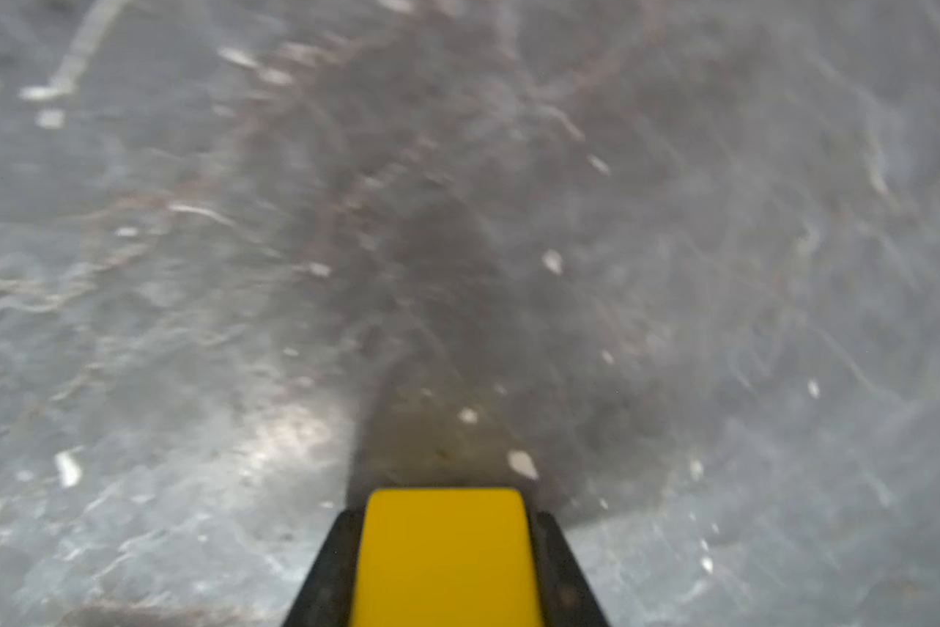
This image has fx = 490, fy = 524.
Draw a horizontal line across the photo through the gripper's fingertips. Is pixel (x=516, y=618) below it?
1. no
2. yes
2.

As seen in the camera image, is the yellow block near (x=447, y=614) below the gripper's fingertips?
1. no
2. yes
2.

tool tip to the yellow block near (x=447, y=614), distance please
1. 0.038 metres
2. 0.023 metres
2.

